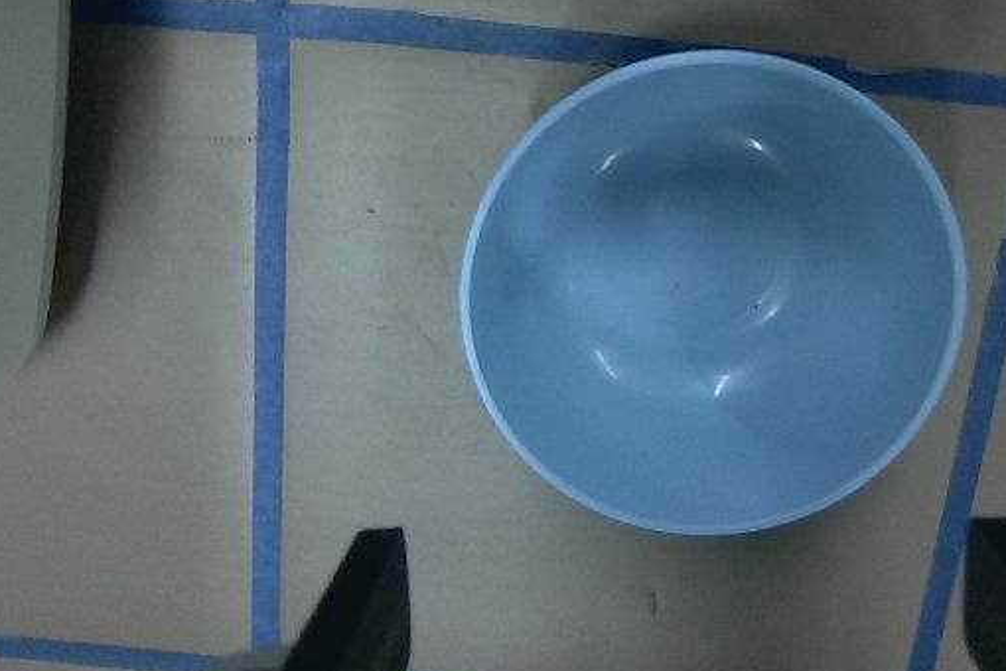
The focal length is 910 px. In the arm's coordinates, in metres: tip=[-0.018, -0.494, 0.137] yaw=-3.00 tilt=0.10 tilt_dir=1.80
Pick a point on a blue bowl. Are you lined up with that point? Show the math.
Blue bowl: at (715, 289)
Going straight down, the gripper lands at: (645, 299)
Gap right in the picture ≈ 0.023 m
Gap up in the picture ≈ 0.003 m
Picture right, in the arm's axes = (cos(yaw), sin(yaw)) = (cos(-3.00), sin(-3.00)) = (-0.990, -0.141)
Picture up, in the arm's axes = (-sin(yaw), cos(yaw)) = (0.141, -0.990)
Move = gap right × picture right + gap up × picture up = 0.023 × (-0.990, -0.141) + 0.003 × (0.141, -0.990) = (-0.022, -0.006) m
New position = tip + move = (-0.018, -0.494) + (-0.022, -0.006) = (-0.040, -0.500) m
Distance to move = √((-0.022)² + (-0.006)²) = 0.023 m
Lined up (within 0.02 m)? 0.023 ≥ 0.02, so no
